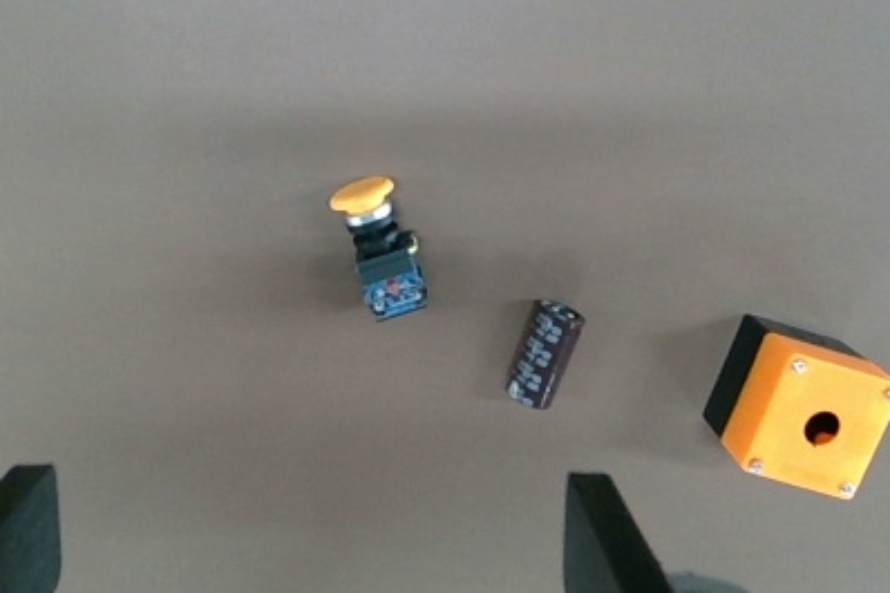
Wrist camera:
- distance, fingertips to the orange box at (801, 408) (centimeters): 42.5
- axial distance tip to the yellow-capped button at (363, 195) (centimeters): 34.0
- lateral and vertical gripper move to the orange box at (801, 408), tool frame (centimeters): 25.9 to the right, then 11.1 down
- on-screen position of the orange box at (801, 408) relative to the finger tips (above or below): above
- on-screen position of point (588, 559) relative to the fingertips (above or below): below
